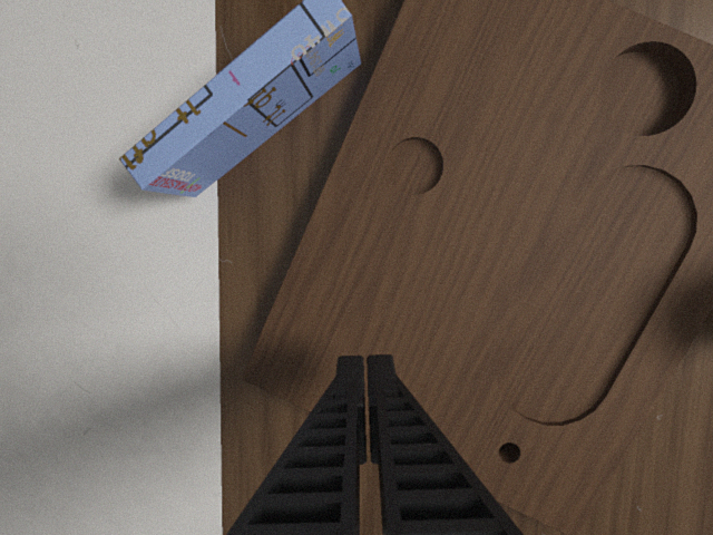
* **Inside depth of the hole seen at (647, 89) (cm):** 0.9
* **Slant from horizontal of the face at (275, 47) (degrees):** 0
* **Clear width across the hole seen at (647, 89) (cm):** 3.5
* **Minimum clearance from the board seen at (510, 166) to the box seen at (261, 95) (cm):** 0.9
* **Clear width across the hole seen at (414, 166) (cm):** 2.3
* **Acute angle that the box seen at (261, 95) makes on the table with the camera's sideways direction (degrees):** 36
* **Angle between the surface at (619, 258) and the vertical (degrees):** 90
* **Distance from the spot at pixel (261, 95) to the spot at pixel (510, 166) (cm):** 9.9
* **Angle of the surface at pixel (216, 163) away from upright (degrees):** 0
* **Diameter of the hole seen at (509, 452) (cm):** 0.9
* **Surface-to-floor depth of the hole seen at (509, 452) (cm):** 0.9
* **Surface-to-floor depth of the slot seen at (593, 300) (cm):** 0.3
